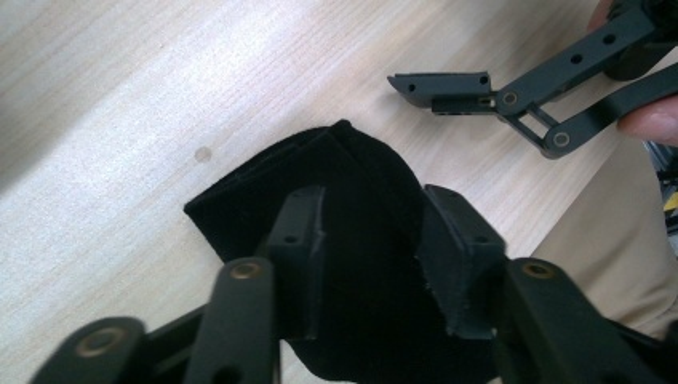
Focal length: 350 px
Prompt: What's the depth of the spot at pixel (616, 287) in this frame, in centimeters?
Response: Close to 28.6 centimeters.

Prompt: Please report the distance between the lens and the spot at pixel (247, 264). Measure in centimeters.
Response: Maybe 7.0 centimeters.

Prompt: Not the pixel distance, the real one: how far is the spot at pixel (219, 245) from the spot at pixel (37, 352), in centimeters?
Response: I'd say 7.6 centimeters.

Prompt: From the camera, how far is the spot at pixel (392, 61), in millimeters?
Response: Maybe 161 millimeters.

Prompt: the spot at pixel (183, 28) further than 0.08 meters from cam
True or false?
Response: true

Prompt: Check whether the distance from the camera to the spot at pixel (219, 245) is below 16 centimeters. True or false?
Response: true

